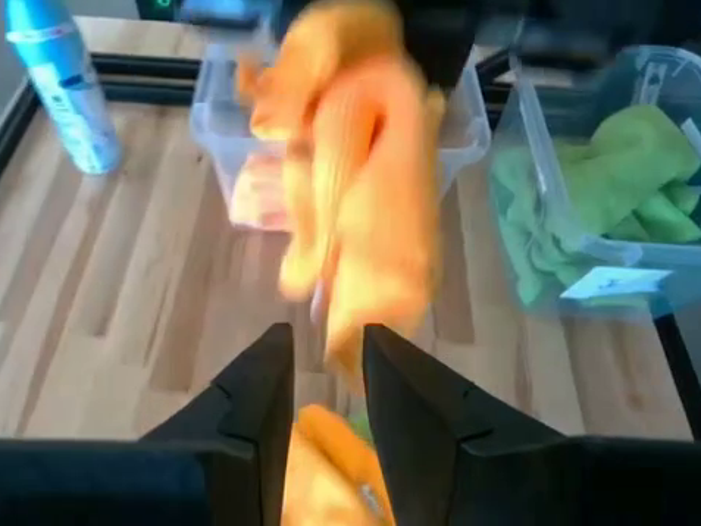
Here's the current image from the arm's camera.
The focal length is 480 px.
[request] whats the distance to the green cloth @ (628, 172) from the gripper fingers
(A) 2.183 meters
(B) 0.430 meters
(C) 0.739 meters
(D) 1.270 meters
[reply] (B) 0.430 meters
